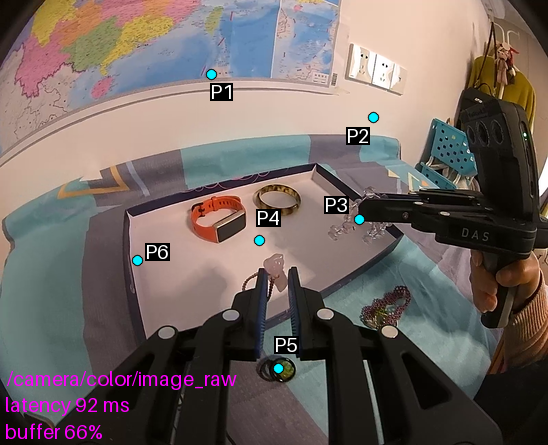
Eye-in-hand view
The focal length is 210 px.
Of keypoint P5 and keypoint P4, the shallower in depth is keypoint P5.
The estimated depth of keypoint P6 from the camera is 191 mm.
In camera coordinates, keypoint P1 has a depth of 254 mm.
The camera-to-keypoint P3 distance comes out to 170 mm.
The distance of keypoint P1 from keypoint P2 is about 423 mm.
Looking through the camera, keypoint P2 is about 472 mm away.
